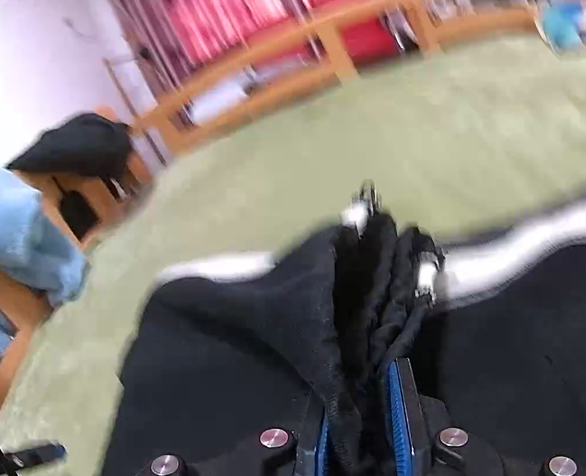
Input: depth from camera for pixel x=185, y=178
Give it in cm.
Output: It's roughly 107.8cm from the lens.
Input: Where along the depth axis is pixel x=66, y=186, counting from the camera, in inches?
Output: It's 40.7in away.
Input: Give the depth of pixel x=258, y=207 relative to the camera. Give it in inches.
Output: Roughly 22.9in from the viewpoint.
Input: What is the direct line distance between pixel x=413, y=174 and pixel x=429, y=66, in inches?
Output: Just about 24.0in.
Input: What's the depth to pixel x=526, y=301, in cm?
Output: 17.4cm, roughly.
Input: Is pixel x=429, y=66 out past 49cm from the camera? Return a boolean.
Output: True
